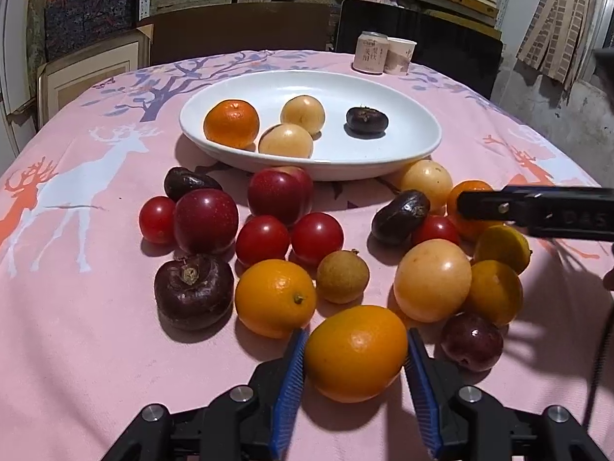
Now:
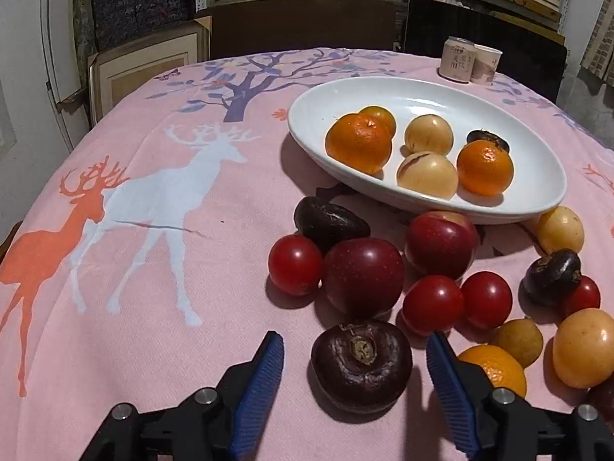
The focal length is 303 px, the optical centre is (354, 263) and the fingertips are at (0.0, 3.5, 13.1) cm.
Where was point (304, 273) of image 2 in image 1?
[162, 224]
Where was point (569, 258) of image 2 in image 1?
[413, 196]
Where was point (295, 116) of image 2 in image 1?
[186, 109]
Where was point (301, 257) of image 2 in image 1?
[161, 211]
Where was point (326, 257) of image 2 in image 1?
[175, 208]
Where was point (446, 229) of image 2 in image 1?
[278, 179]
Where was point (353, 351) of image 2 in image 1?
[181, 275]
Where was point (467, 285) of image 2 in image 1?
[298, 225]
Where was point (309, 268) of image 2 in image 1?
[165, 219]
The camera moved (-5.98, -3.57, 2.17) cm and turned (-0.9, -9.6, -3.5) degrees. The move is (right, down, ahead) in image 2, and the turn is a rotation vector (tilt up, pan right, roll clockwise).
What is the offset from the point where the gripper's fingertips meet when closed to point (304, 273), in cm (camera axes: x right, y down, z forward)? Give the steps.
Match in image 1: (162, 224)
Lens distortion: too large to triangulate
Depth by eye ≈ 14.0 cm
Right of the camera = (x − centre x) × depth / focal length = (304 − 354) × 14.0 / 303 = -2.3 cm
Down from the camera = (y − centre y) × depth / focal length = (273 − 263) × 14.0 / 303 = 0.5 cm
From the fingertips = (right, down, depth) − fingertips = (-2.3, 0.5, 14.0) − (0.0, 3.5, 13.1) = (-2.3, -3.0, 0.9) cm
Between the fingers? no
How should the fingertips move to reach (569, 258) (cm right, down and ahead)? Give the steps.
Match in image 1: (413, 196)
Lens distortion: too large to triangulate
Depth by eye ≈ 14.3 cm
Right of the camera ≈ 12.4 cm
Down from the camera ≈ -0.3 cm
From the fingertips = (right, down, depth) − fingertips = (12.4, -0.3, 14.3) − (0.0, 3.5, 13.1) = (12.4, -3.8, 1.2) cm
Between the fingers? no
